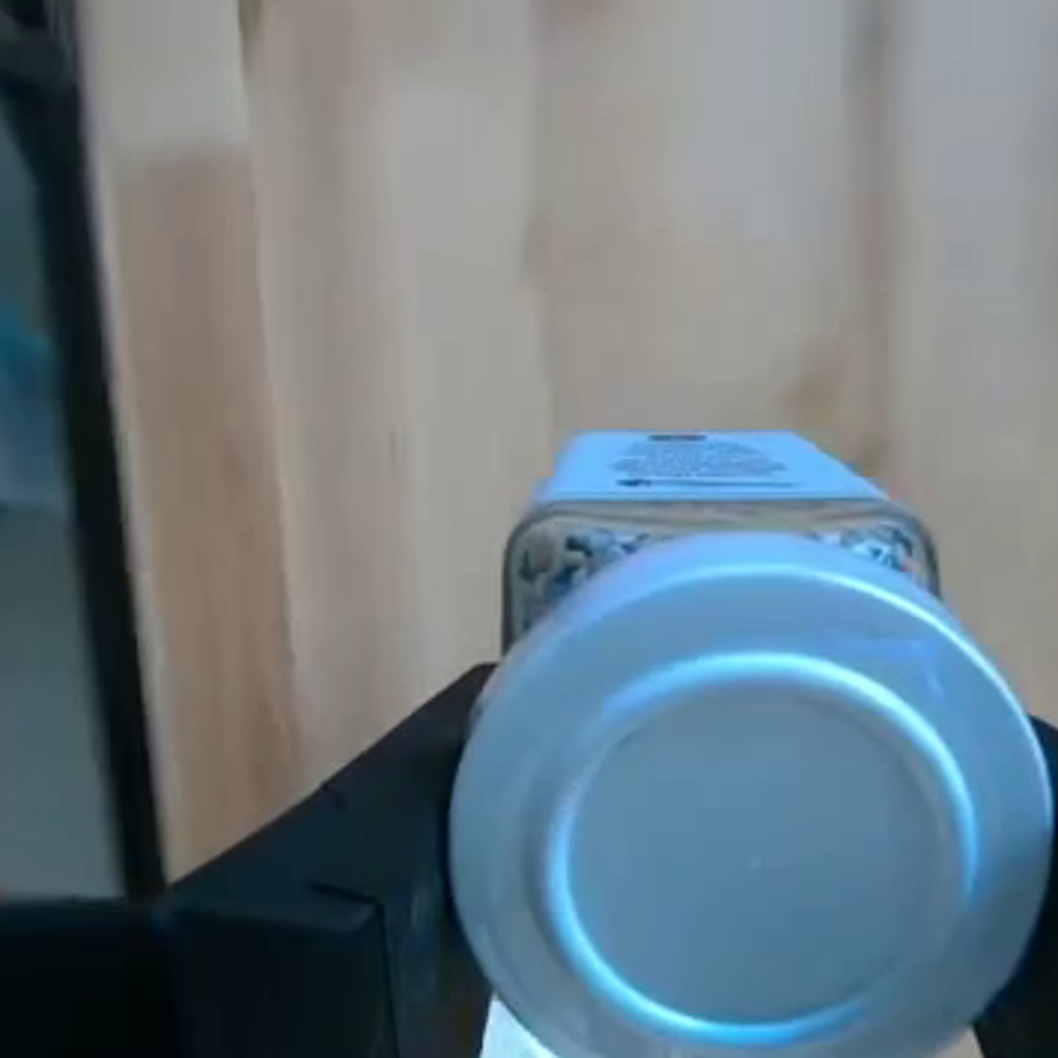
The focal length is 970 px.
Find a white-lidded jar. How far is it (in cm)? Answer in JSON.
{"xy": [752, 815], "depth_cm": 7.2}
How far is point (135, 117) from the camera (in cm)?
28.5
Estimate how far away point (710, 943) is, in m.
0.073
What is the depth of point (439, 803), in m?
0.073
